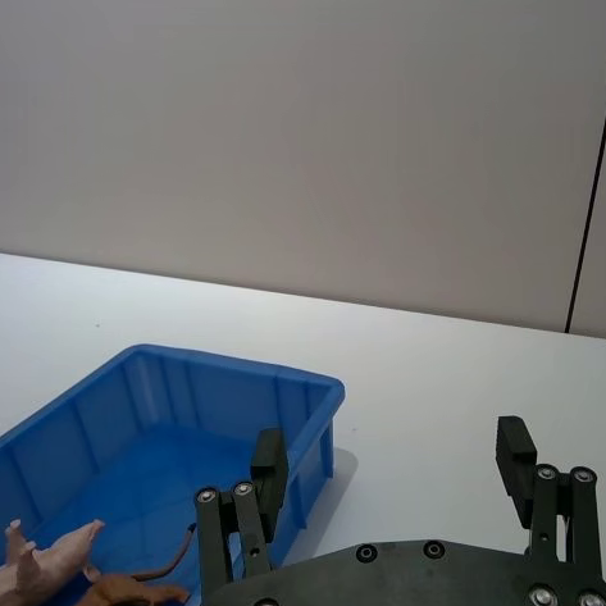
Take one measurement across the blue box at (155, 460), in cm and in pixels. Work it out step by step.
Real size ≈ 15.3 cm
Edge pixels: (151, 346), (160, 563)
Size in pixels = sqrt((160 - 151)^2 + (563 - 346)^2) = 217 px
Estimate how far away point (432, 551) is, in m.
0.103
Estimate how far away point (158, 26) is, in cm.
53.5
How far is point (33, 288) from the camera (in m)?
0.634
